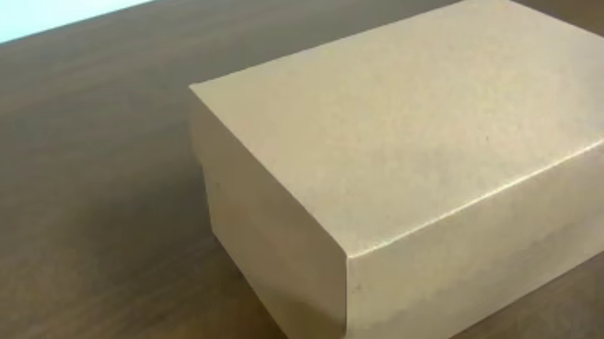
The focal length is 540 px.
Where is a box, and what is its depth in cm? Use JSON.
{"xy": [435, 153], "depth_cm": 21.1}
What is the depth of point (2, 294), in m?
0.31
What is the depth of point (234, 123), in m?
0.23
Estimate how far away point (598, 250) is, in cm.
29.8
